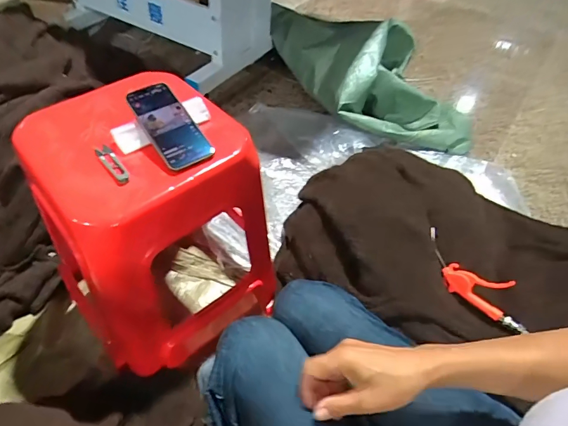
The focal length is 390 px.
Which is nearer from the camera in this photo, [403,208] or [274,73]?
[403,208]

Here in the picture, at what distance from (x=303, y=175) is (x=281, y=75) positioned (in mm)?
647

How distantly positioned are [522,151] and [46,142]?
156.0 cm

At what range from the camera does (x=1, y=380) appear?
80.4cm

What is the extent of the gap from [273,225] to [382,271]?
405mm

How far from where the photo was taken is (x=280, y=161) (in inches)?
52.24

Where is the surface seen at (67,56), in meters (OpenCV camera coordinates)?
(-0.658, -0.477, 1.126)

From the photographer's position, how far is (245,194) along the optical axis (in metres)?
0.63

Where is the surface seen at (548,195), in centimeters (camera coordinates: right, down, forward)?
(86.5, -5.8, 134.9)

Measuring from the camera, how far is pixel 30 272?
0.92 metres

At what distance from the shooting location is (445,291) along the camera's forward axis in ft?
2.84

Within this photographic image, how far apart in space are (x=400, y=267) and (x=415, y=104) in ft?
2.57

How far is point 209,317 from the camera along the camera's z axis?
0.78m

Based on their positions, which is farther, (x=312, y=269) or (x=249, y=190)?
(x=312, y=269)

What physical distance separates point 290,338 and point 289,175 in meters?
0.86

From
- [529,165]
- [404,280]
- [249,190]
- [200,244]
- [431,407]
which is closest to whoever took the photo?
[431,407]

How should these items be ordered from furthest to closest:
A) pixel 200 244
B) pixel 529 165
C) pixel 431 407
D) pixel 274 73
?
pixel 274 73, pixel 529 165, pixel 200 244, pixel 431 407

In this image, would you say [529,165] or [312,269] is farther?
[529,165]

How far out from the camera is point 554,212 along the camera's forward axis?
130.3 cm

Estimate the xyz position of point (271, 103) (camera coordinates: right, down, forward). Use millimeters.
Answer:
(-57, -453, 1594)

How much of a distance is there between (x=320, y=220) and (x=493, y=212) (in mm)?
513

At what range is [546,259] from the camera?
0.91 meters

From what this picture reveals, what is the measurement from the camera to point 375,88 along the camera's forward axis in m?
1.37
